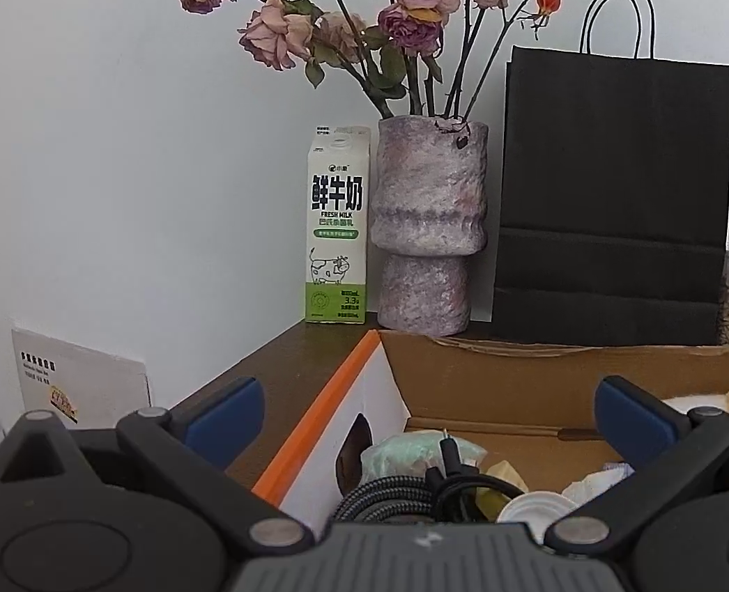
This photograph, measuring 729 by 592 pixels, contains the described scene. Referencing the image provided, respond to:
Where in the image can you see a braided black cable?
(408, 497)

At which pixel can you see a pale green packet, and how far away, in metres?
(408, 452), 0.230 metres

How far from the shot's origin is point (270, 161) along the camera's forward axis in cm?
71.1

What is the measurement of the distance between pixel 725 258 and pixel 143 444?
580 millimetres

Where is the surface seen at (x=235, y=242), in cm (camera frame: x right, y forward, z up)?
(-19.3, 75.4, 7.7)

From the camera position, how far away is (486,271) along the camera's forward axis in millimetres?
612

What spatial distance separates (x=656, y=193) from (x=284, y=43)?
0.408 m

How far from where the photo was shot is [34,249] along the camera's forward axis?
0.904m

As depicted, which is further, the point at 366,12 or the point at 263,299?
the point at 263,299

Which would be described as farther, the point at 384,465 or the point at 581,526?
the point at 384,465

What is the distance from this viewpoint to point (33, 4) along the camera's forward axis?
2.614ft

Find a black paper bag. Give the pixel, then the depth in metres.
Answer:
(617, 205), 0.492 metres

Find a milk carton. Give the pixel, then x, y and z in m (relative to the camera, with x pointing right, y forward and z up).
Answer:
(338, 226), at (-0.031, 0.600, 0.081)

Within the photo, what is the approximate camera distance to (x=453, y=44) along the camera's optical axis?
55.2cm

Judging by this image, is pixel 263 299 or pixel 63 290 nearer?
pixel 263 299

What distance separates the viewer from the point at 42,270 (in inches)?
35.71

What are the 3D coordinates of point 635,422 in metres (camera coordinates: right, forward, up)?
(0.062, 0.107, -0.031)

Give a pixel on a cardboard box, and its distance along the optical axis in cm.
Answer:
(505, 386), 34.8 cm

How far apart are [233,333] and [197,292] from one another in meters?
0.087

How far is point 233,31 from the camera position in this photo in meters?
0.687

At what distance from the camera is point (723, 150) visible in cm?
43.3

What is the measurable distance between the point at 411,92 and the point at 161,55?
0.471 m
